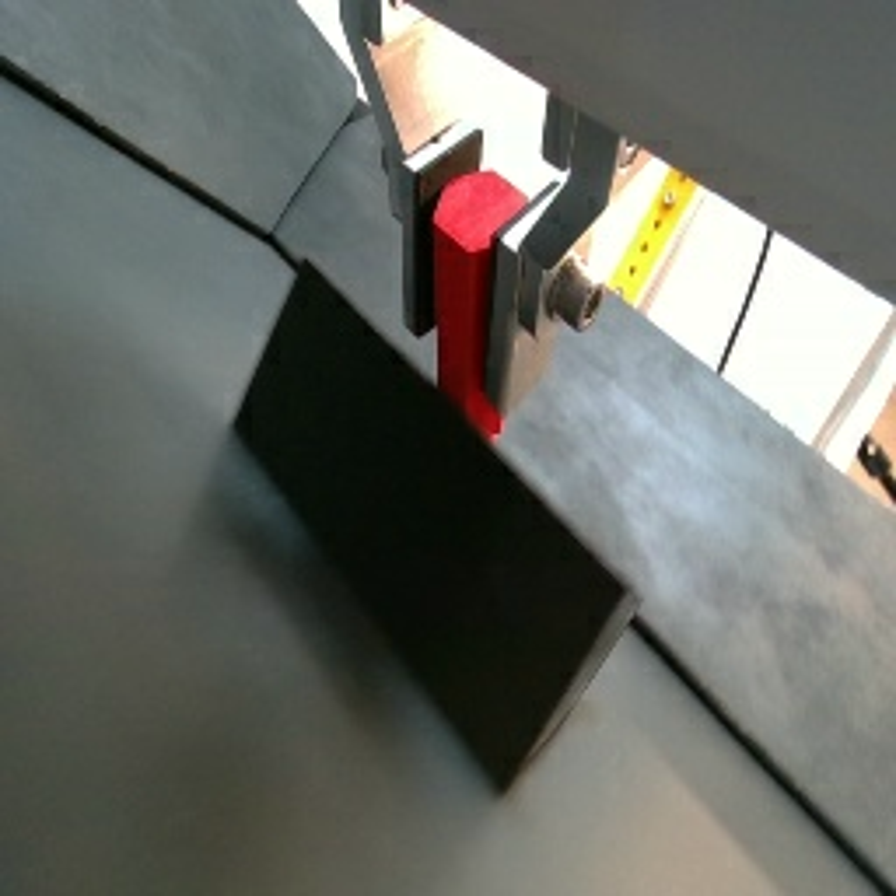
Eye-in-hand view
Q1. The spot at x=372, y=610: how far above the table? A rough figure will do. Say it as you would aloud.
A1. Zero centimetres.

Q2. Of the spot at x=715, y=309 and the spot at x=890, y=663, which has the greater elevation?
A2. The spot at x=715, y=309.

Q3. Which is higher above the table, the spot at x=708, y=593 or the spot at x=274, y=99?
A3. The spot at x=274, y=99.

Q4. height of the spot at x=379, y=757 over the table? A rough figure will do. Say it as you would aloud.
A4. Zero centimetres.

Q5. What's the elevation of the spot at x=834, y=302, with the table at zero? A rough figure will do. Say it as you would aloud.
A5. Twenty-five centimetres.

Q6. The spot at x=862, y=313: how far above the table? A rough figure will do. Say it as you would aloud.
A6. Twenty-four centimetres.

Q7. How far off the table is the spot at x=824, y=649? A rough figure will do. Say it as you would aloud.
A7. Six centimetres.

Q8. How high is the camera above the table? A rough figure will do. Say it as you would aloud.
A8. Seven centimetres.

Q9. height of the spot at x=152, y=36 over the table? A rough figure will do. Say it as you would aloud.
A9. Six centimetres.

